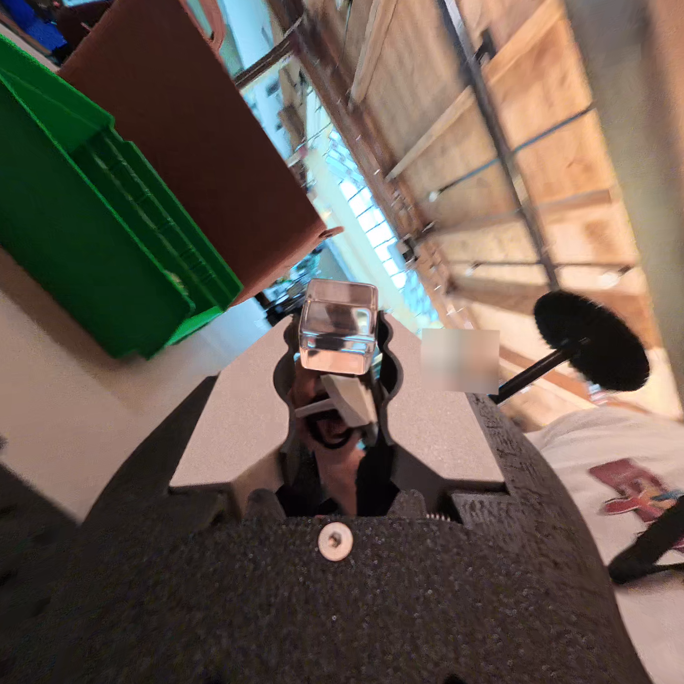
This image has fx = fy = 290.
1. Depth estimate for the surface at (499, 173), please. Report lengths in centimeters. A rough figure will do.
308 cm
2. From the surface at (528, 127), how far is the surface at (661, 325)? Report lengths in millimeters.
2133 mm
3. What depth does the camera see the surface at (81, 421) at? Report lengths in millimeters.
222 mm
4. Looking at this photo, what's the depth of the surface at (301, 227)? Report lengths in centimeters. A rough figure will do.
50 cm
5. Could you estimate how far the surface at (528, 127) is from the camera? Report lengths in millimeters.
2474 mm
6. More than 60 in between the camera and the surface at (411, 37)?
yes
